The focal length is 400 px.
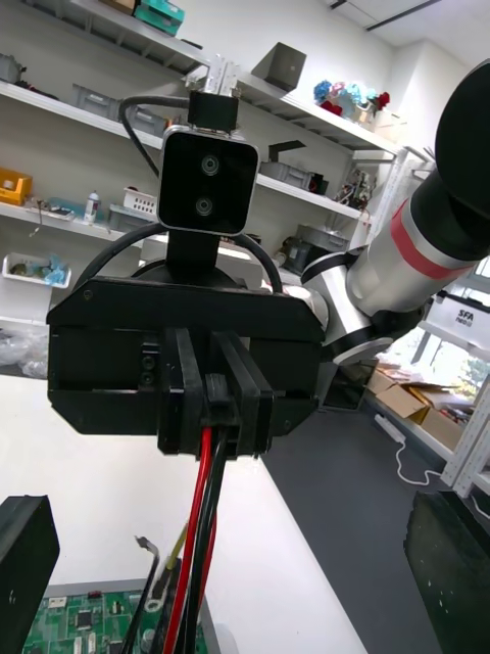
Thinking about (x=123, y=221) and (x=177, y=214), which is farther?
(x=123, y=221)

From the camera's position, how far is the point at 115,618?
0.30m

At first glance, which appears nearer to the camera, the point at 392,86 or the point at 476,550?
the point at 476,550

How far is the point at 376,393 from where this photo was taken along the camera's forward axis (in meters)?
3.26

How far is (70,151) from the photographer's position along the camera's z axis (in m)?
2.55

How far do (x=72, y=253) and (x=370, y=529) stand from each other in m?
2.39

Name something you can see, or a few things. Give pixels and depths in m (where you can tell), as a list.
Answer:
- board [70,623]: 0.289 m
- wires [192,512]

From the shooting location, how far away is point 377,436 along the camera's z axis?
9.733 ft

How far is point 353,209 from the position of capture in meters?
3.07

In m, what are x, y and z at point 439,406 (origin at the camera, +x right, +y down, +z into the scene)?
(1.482, 0.605, 2.984)

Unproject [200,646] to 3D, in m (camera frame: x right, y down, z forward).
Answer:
(-0.032, 0.251, 0.310)

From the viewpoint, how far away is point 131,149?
8.779ft

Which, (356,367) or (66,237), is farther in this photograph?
(356,367)

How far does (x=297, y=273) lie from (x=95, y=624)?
3064mm

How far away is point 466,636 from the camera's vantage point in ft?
0.27

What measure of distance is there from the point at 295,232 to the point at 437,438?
1.97 meters

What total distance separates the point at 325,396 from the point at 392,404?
1.721 ft

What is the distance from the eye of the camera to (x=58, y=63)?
2.40 m
